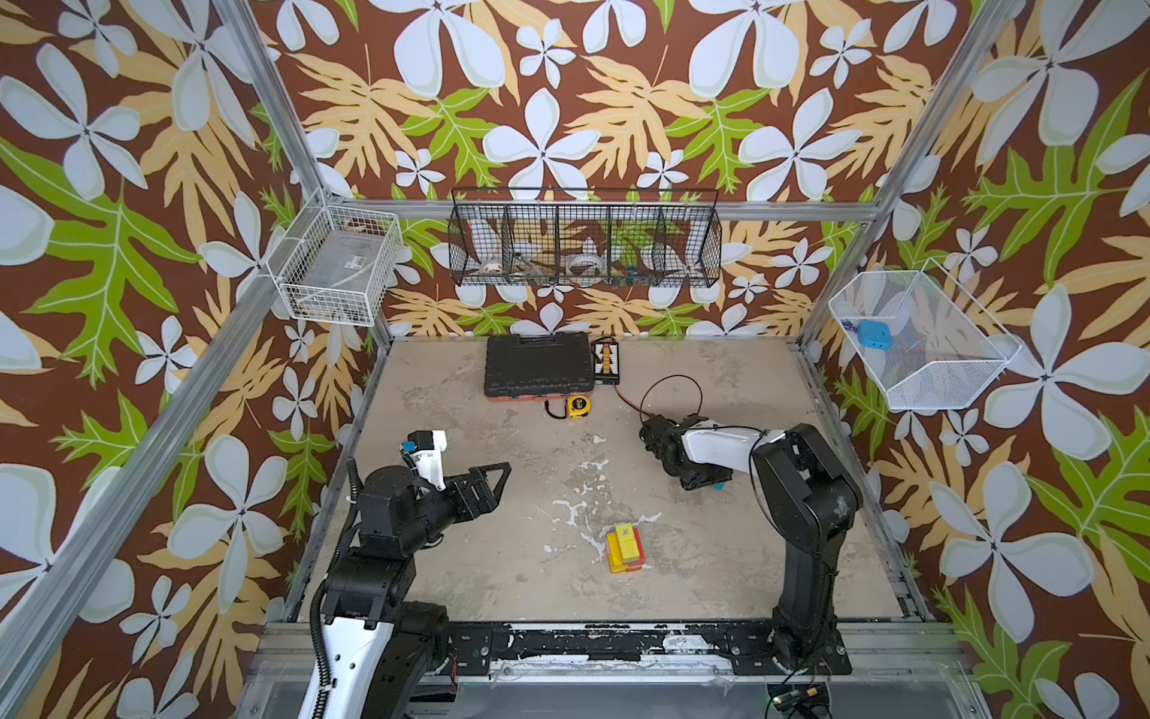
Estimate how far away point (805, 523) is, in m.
0.51
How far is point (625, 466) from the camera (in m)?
0.98
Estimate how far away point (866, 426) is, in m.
1.01
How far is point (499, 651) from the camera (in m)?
0.76
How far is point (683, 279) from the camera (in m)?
1.11
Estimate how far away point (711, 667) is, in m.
0.75
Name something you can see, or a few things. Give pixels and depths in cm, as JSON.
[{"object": "white mesh basket", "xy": [906, 331], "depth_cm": 88.3}, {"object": "blue object in basket", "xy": [872, 334], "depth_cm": 87.0}, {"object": "white wire basket", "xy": [341, 260], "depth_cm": 87.9}, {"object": "black battery holder box", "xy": [606, 355], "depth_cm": 116.8}, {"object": "black base rail", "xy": [513, 648], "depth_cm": 76.1}, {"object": "yellow tape measure", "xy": [579, 405], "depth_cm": 105.7}]
